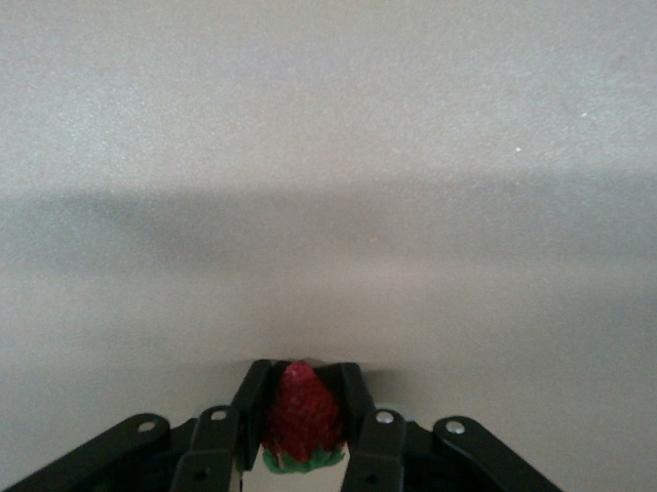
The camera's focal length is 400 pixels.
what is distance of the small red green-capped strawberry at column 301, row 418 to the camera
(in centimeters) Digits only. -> 13.6
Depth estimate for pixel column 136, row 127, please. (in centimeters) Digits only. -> 13.8
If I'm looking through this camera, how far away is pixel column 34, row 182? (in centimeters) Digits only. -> 14.5
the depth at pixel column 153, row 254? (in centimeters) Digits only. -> 14.7
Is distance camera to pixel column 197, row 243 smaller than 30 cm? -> Yes.
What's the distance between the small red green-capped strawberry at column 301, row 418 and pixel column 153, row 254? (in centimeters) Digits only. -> 8.0
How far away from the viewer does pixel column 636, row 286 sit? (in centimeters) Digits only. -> 13.9
